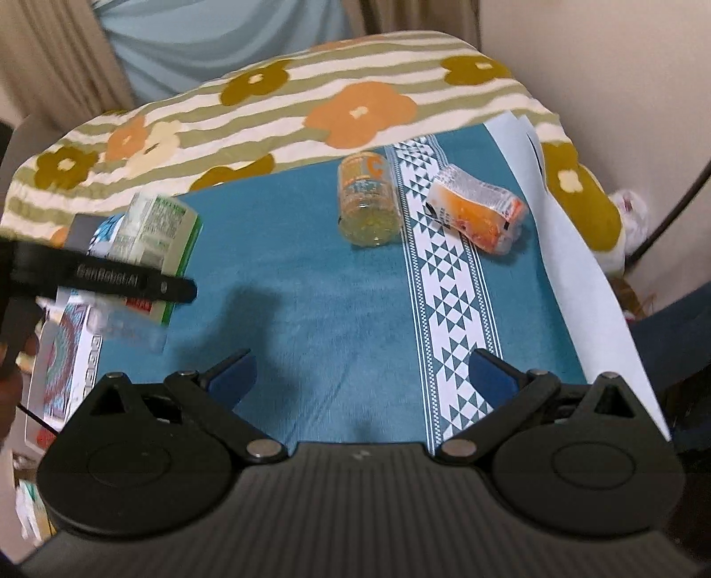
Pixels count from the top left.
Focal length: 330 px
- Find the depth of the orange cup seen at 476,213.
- 27.3 cm
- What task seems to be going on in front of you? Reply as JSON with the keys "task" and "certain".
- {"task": "handling or arranging small items on a table", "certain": false}
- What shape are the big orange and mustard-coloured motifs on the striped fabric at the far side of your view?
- They are shaped like simple flowers with rounded petals.
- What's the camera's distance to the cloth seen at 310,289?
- 32.1 cm
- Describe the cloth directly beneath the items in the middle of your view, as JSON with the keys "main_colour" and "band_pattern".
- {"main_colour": "blue", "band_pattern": "dark triangles on white"}
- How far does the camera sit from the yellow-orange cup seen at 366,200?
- 29.2 cm
